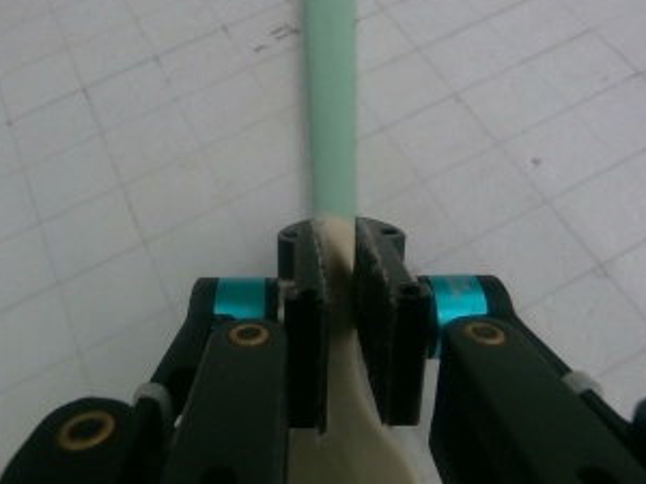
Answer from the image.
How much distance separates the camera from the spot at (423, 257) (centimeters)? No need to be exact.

Roughly 12 centimeters from the viewpoint.

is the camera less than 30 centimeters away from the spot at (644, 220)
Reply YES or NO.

YES.

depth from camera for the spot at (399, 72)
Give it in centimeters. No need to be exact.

Around 14 centimeters.

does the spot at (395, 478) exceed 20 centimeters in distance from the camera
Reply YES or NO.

NO.

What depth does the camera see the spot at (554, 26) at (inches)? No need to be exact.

Its depth is about 6 inches.

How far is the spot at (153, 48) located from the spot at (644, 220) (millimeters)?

About 145 millimeters, straight-line.

